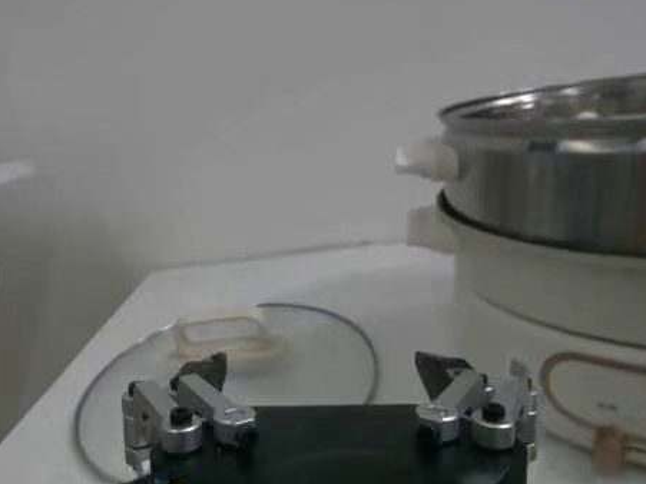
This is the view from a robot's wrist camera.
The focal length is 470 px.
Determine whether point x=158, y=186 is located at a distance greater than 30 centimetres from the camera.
yes
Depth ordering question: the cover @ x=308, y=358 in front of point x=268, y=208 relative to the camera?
yes
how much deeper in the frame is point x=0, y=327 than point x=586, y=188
54.3 centimetres
